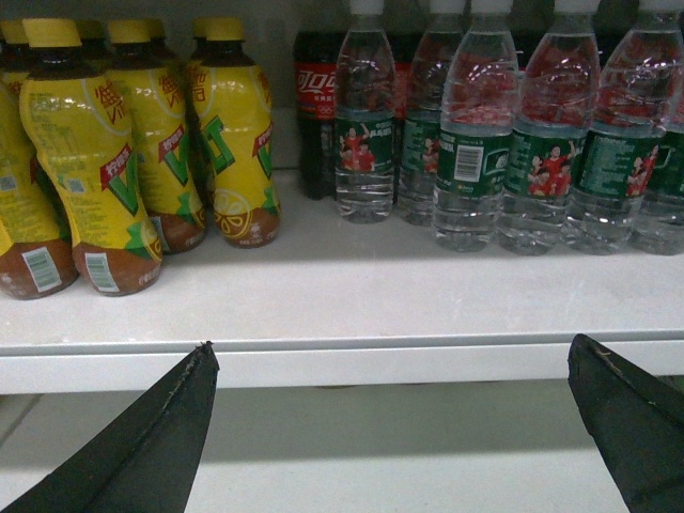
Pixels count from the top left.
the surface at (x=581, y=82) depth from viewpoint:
34 centimetres
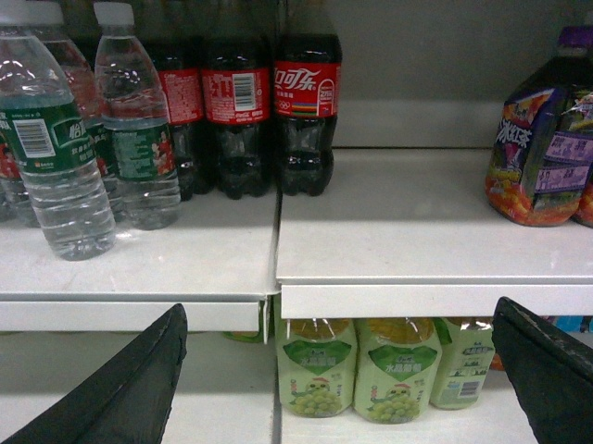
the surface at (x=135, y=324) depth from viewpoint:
33 centimetres
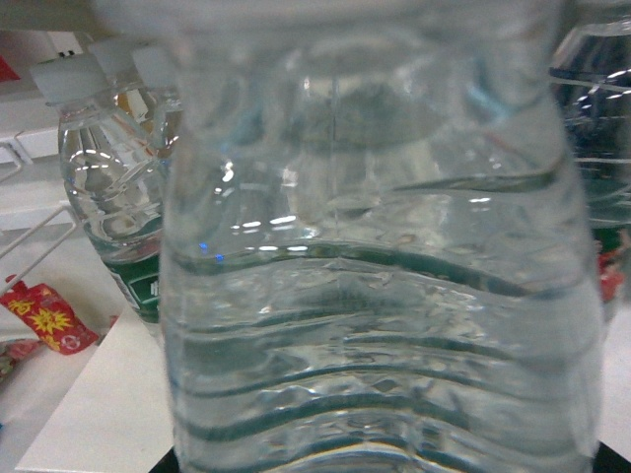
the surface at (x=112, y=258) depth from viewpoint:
25 centimetres
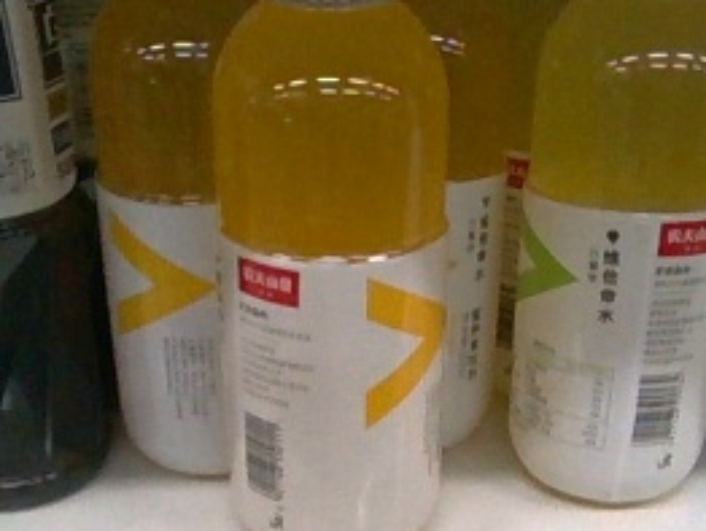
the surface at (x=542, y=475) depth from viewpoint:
35 centimetres
